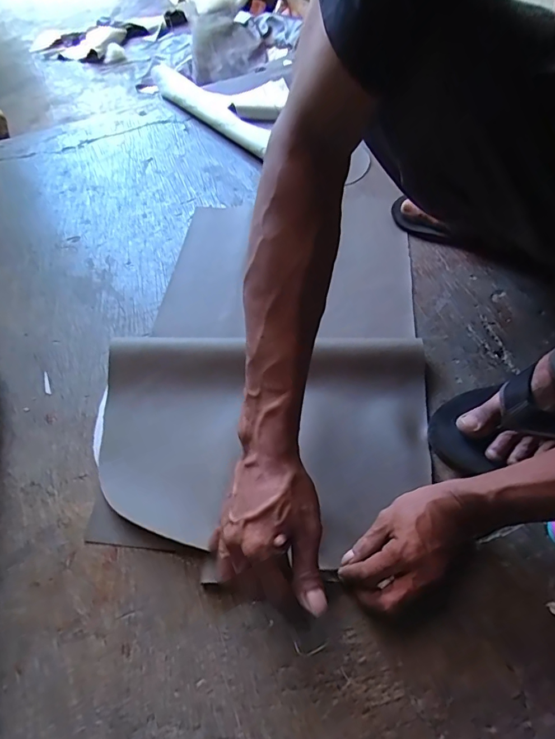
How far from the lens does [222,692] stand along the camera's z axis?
0.406 meters

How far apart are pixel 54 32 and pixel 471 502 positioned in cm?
190.4

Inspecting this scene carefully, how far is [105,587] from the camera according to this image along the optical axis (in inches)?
17.86

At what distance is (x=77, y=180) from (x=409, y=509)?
0.796 meters

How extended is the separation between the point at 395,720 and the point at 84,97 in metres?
1.538

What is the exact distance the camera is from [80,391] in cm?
57.6

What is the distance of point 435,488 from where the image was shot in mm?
436

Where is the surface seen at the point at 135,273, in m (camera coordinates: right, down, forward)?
(-0.225, -0.151, 0.685)

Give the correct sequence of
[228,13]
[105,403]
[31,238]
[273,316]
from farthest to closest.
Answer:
[228,13], [31,238], [105,403], [273,316]

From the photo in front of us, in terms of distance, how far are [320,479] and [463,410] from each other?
18.9cm

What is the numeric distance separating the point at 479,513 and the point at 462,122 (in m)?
0.332

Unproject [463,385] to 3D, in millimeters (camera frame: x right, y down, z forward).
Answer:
(234, 21, 546)

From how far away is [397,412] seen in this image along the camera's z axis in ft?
1.739

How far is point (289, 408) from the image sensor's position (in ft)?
1.173

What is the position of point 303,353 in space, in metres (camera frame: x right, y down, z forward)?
(0.021, -0.013, 0.360)

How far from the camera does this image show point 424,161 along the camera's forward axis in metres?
0.342

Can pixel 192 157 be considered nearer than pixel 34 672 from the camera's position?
No

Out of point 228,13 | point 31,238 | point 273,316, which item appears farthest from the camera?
point 228,13

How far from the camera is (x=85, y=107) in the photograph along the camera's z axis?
1221 millimetres

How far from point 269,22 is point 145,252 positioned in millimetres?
1070

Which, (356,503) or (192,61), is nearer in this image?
(356,503)

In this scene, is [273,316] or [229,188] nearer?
[273,316]

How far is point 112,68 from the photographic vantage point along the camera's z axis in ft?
4.407
